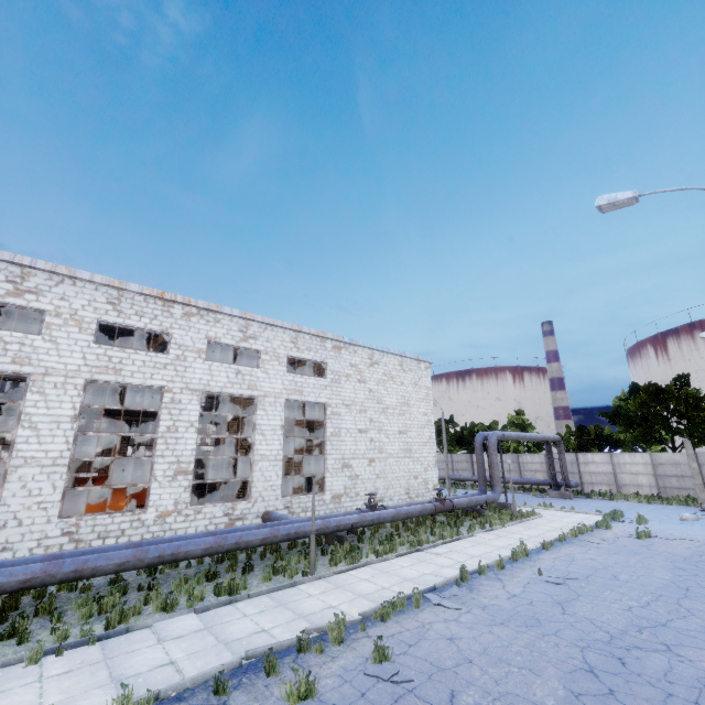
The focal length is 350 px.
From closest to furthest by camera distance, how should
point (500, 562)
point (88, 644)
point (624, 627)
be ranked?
point (88, 644), point (624, 627), point (500, 562)

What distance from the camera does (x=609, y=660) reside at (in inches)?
273

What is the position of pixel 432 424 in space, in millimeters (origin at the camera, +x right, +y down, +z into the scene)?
(6230, 5629, 27500)

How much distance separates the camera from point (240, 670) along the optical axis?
6.75 meters

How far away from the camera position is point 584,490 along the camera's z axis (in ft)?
111

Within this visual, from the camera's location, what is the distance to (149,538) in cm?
1428

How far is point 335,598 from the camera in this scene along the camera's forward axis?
1002 cm

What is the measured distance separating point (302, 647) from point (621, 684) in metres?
5.89

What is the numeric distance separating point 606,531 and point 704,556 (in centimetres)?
462

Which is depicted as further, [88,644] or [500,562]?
[500,562]

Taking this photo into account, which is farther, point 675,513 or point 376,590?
point 675,513

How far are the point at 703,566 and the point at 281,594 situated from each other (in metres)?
14.6

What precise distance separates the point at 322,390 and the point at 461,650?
49.8 feet

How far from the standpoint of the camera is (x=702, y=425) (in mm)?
28891

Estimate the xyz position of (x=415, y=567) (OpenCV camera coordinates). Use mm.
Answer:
(2269, 7713, 12625)

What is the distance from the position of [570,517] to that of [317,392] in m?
17.5

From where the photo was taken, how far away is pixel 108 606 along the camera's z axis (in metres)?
9.20

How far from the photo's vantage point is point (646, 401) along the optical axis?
32031 millimetres

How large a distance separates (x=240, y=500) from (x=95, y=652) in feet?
31.7

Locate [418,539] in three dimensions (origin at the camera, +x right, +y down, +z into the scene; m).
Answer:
(2.87, 8.19, 15.45)

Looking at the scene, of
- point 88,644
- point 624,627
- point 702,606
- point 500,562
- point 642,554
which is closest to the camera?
point 88,644

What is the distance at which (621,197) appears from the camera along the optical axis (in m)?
8.78

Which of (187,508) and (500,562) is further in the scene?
(187,508)
